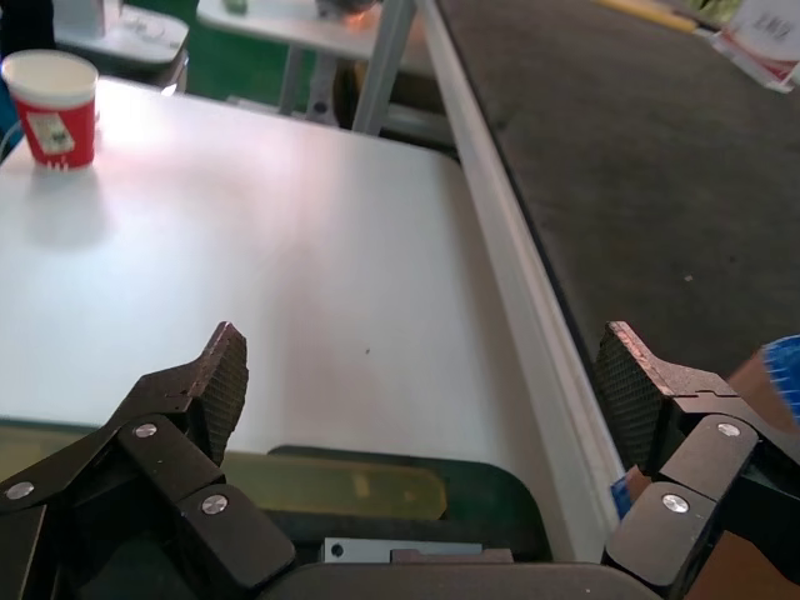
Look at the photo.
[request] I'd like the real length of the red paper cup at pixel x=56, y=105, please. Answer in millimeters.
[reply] approximately 123mm
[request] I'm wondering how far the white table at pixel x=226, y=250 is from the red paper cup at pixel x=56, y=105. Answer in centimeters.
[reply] approximately 21.9cm
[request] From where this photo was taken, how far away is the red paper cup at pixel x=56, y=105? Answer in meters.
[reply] approximately 0.546m
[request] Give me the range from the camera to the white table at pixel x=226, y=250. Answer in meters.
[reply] approximately 0.585m
